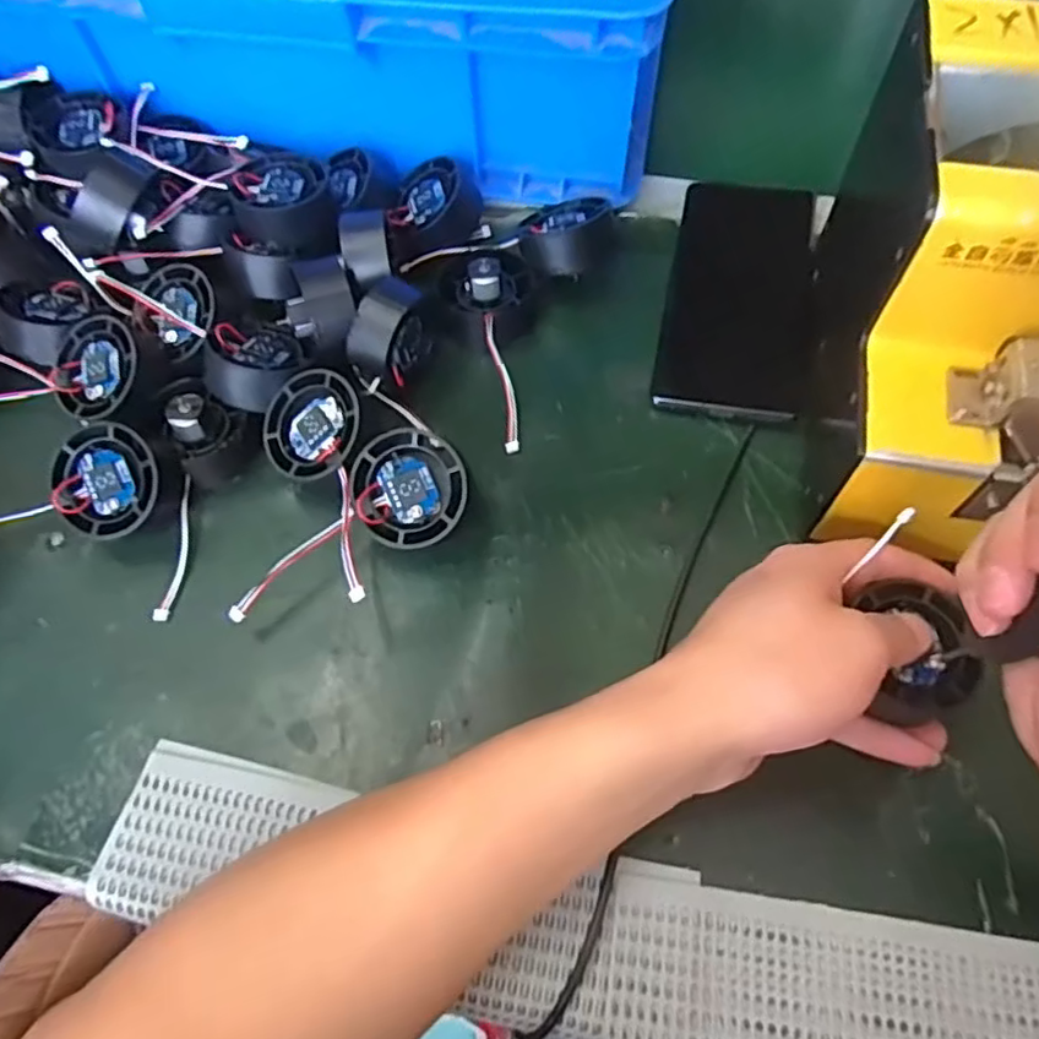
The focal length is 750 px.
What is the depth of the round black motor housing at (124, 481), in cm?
35.3
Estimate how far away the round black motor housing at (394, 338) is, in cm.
38.1
